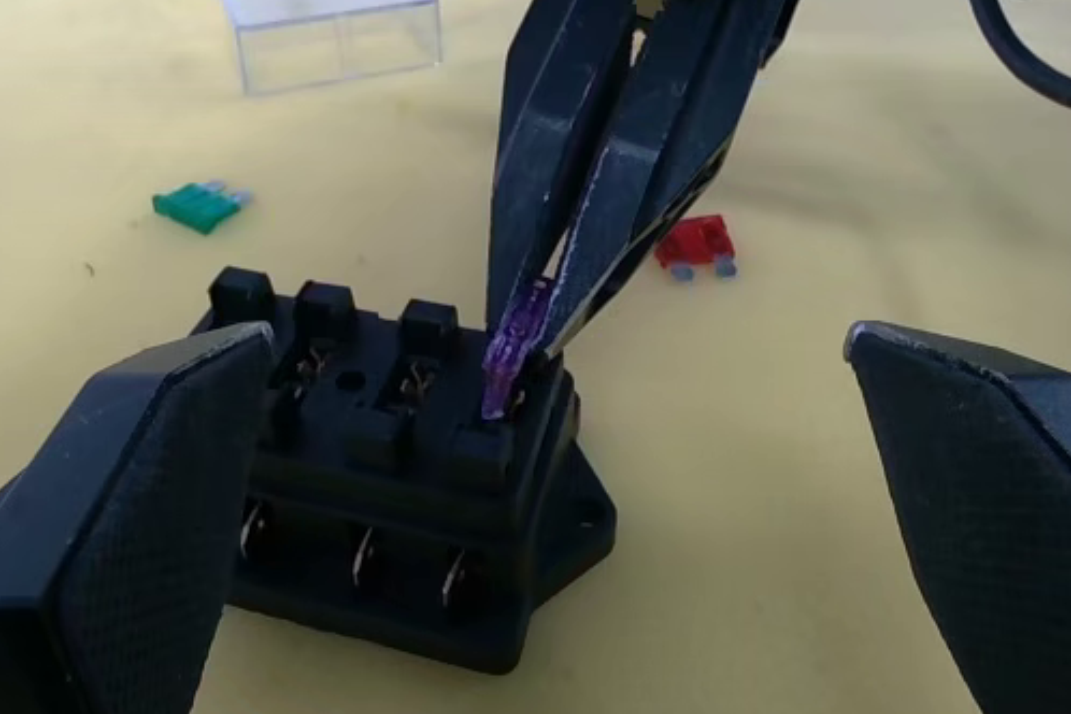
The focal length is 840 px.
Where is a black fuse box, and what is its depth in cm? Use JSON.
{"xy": [411, 523], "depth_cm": 12.5}
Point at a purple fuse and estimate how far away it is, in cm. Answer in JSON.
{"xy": [521, 323], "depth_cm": 12.1}
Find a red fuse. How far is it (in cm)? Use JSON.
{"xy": [700, 241], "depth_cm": 20.9}
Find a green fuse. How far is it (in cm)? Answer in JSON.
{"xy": [203, 205], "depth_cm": 22.4}
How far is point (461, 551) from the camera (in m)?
0.125
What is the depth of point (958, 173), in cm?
23.3
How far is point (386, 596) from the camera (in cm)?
12.9
